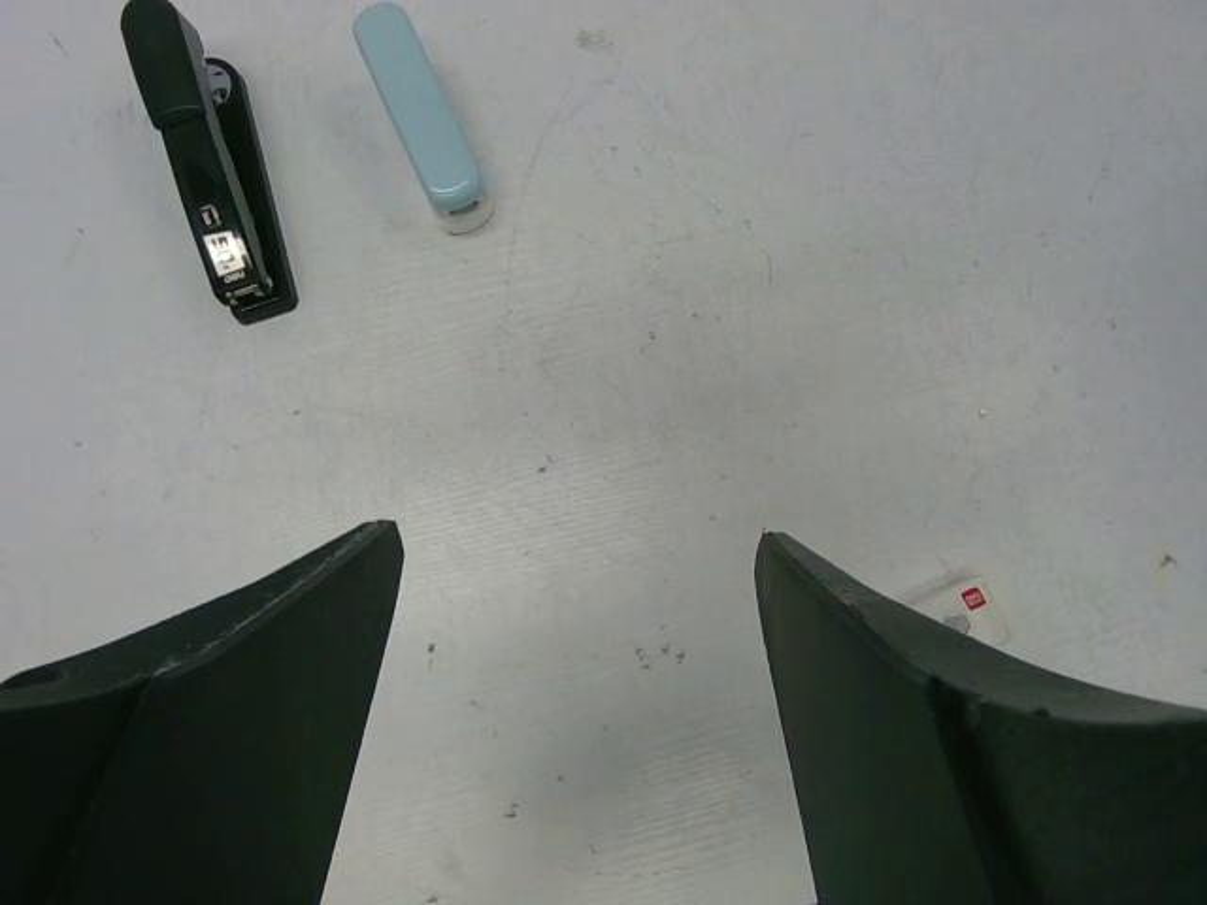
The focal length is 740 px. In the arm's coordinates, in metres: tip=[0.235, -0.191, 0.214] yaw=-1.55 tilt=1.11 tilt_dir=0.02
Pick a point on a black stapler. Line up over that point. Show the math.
Black stapler: pixel (208, 170)
Spot straight below the gripper: (595, 594)
Gap right in the image ≈ -0.183 m
Gap up in the image ≈ 0.191 m
Image right, in the arm's axes = (cos(yaw), sin(yaw)) = (cos(-1.55), sin(-1.55)) = (0.021, -1.000)
Image up, in the arm's axes = (-sin(yaw), cos(yaw)) = (1.000, 0.021)
Move = gap right · image right + gap up · image up = -0.183 · (0.021, -1.000) + 0.191 · (1.000, 0.021) = (0.187, 0.187) m
Goal = tip + move = (0.235, -0.191) + (0.187, 0.187) = (0.422, -0.004) m
Distance to move = √(0.187² + 0.187²) = 0.264 m
Lined up before the move (within 0.02 m)? 0.264 ≥ 0.02, so no
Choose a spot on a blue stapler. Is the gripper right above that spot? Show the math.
Blue stapler: pixel (421, 114)
Spot straight below the gripper: (595, 594)
Gap right in the image ≈ -0.085 m
Gap up in the image ≈ 0.224 m
Image right, in the arm's axes = (cos(yaw), sin(yaw)) = (cos(-1.55), sin(-1.55)) = (0.021, -1.000)
Image up, in the arm's axes = (-sin(yaw), cos(yaw)) = (1.000, 0.021)
Move = gap right · image right + gap up · image up = -0.085 · (0.021, -1.000) + 0.224 · (1.000, 0.021) = (0.222, 0.090) m
Goal = tip + move = (0.235, -0.191) + (0.222, 0.090) = (0.457, -0.101) m
Distance to move = √(0.222² + 0.090²) = 0.240 m
Lined up (within 0.02 m)? 0.240 ≥ 0.02, so no
